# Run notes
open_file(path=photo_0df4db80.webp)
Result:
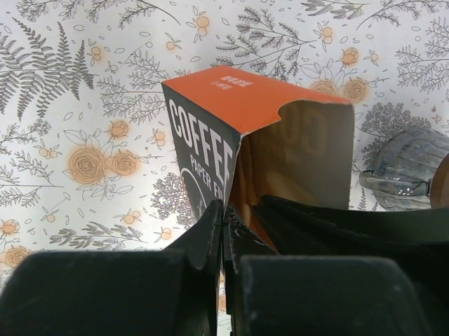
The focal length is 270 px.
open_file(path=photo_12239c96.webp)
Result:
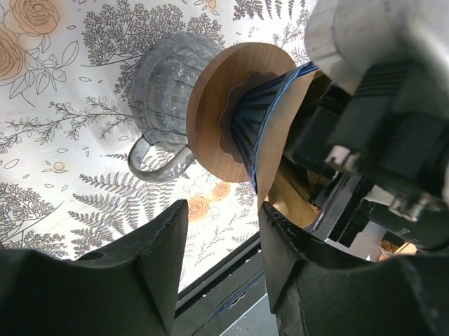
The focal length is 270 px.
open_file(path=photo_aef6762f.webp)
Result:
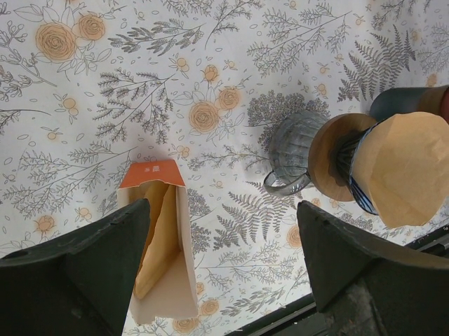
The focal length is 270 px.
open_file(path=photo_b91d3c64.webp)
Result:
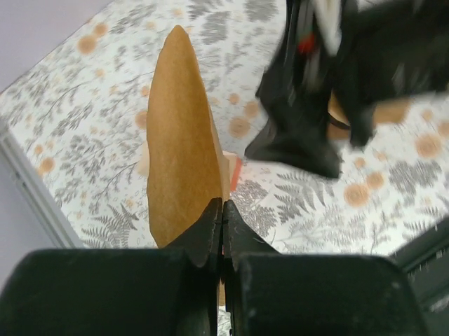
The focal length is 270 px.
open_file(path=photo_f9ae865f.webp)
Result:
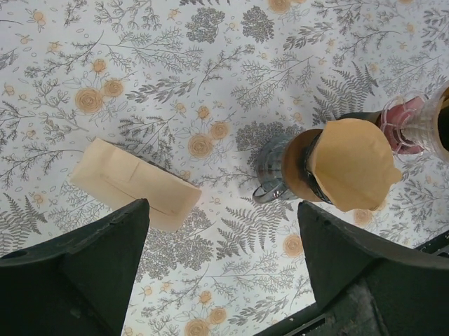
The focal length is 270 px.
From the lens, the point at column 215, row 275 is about 45.2 cm away.
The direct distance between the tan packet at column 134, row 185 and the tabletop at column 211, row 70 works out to 24.7 cm.
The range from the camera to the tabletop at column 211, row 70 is 44.9 cm.
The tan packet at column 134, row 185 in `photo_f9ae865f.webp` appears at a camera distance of 30.0 cm.
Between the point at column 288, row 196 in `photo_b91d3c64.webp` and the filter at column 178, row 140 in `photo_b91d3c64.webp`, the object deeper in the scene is the point at column 288, row 196 in `photo_b91d3c64.webp`.
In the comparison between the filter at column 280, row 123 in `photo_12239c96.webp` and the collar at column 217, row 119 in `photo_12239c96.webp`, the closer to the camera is the filter.
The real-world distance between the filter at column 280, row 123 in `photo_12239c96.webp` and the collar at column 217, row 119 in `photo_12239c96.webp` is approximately 6.4 cm.
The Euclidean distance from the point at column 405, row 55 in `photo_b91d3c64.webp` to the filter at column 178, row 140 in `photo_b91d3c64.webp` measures 11.9 cm.
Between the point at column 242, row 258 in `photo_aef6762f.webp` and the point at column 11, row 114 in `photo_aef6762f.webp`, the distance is 34.5 cm.
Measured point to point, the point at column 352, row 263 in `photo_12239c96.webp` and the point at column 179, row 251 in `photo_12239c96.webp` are 7.9 cm apart.
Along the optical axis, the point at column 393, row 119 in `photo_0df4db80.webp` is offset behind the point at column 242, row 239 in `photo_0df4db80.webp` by 24.2 cm.
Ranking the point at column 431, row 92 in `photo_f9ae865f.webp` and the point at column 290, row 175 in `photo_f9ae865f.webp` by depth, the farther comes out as the point at column 431, row 92 in `photo_f9ae865f.webp`.
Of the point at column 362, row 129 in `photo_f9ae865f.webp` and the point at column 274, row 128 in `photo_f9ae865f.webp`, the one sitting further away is the point at column 274, row 128 in `photo_f9ae865f.webp`.
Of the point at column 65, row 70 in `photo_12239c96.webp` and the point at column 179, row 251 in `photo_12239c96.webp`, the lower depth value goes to the point at column 179, row 251 in `photo_12239c96.webp`.
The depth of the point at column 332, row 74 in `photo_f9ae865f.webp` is 49.3 cm.
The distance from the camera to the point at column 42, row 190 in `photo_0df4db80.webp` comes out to 30.9 cm.
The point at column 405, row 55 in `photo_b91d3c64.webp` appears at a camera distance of 13.1 cm.
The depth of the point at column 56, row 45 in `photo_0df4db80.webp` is 28.2 cm.
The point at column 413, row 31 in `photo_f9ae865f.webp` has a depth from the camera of 52.7 cm.
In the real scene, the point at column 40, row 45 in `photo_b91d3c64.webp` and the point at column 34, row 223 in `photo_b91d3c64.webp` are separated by 36.2 cm, point to point.
